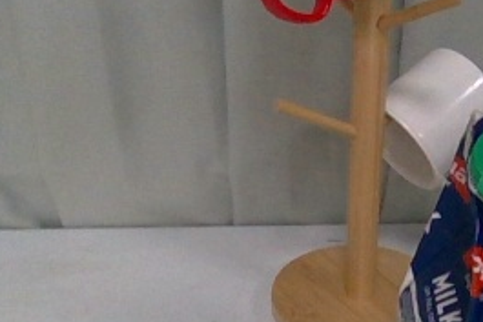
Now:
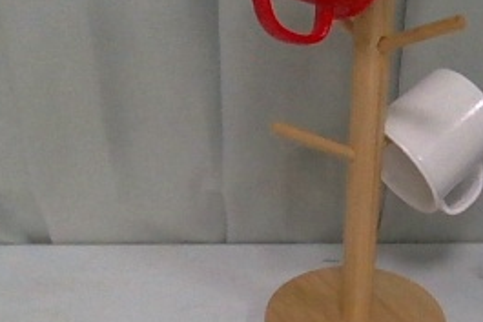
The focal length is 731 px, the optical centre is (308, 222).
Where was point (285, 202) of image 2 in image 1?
[290, 184]
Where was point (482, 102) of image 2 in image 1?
[480, 80]
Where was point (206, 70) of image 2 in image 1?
[211, 53]
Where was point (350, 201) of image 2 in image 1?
[353, 177]
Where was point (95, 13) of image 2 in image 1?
out of view
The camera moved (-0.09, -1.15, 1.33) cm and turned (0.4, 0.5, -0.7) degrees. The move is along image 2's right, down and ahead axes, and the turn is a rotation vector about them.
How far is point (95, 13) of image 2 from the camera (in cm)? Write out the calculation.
In image 1: out of view, so can't triangulate
Depth by eye ≈ 47.3 cm
